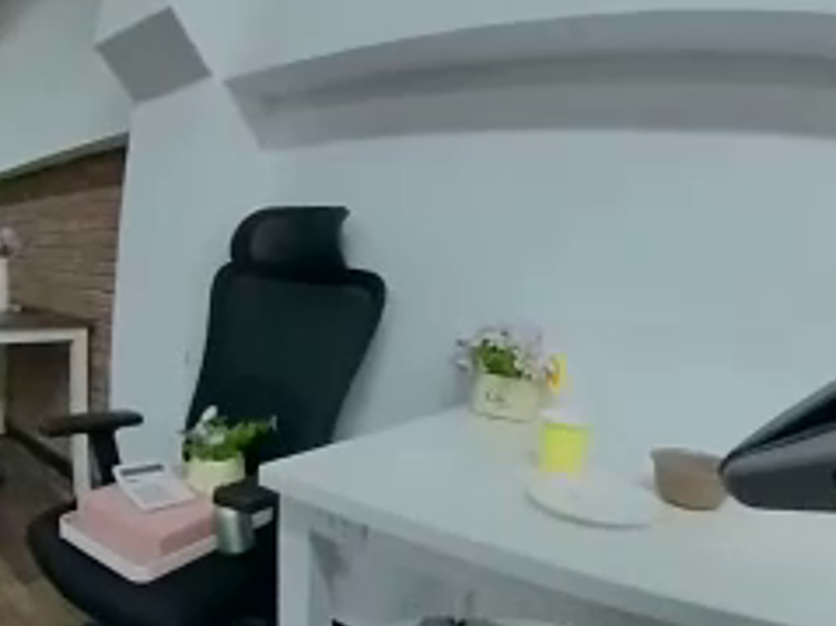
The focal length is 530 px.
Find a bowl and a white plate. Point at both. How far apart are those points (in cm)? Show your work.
Bowl: pixel (690, 484), depth ≈ 57.3 cm
White plate: pixel (599, 501), depth ≈ 56.2 cm
Gap across the image ≈ 11.3 cm
Depth gap = 57.3 - 56.2 = 1.1 cm
Straight-line distance = sqrt(gap across the image^2 + depth gap^2) = sqrt(11.3^2 + 1.1^2) = 11.4 cm
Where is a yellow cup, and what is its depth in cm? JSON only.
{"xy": [561, 428], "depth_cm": 64.2}
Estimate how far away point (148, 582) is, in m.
0.789
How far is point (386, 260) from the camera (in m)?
1.193
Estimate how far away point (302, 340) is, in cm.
115.5
